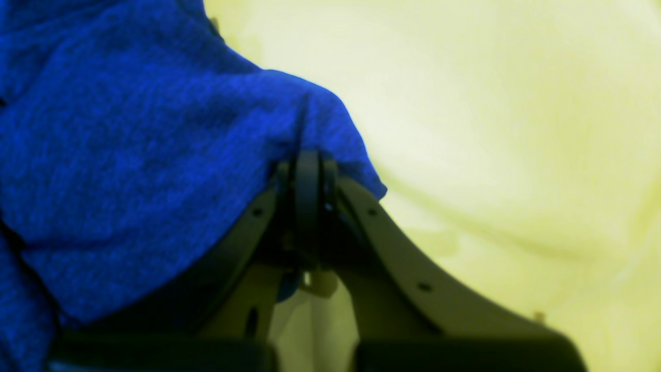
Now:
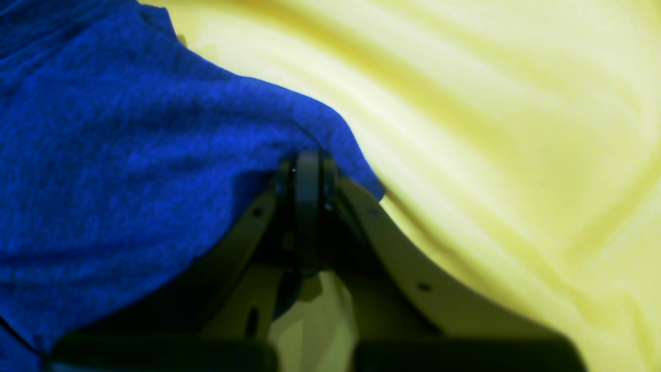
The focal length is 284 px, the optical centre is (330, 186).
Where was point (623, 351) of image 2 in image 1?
out of view
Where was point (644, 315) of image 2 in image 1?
out of view
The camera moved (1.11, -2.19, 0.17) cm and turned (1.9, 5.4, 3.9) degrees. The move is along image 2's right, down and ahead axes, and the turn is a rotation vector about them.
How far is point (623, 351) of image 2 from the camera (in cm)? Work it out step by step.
Same point in image 1: out of view, so can't triangulate
Estimated depth ~ 11.3 cm
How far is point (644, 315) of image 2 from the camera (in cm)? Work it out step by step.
Same point in image 1: out of view, so can't triangulate
Estimated depth ~ 11.2 cm
